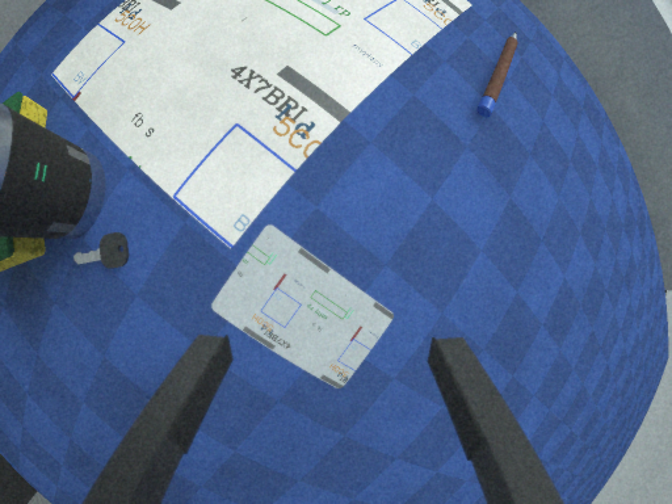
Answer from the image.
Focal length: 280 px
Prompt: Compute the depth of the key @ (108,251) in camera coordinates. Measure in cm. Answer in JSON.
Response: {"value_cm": 11.9}

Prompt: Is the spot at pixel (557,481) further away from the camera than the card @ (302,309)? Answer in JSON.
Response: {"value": true}

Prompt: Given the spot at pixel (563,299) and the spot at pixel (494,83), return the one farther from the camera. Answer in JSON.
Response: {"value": "spot at pixel (563,299)"}

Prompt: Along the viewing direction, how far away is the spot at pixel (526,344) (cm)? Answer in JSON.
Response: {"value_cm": 18.1}

